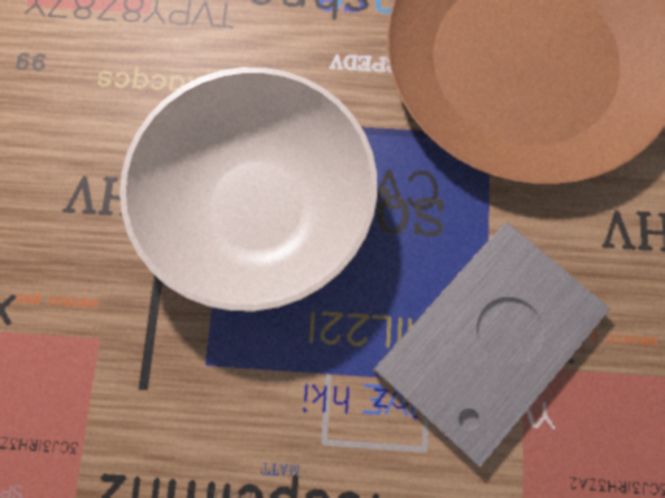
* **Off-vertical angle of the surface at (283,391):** 90 deg
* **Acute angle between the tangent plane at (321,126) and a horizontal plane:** 54 deg
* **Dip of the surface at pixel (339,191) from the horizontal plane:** 43 deg
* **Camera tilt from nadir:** 14 deg
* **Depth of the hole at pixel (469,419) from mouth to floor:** 0.6 cm
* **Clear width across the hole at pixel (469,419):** 1.1 cm
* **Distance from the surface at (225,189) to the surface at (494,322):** 17.2 cm
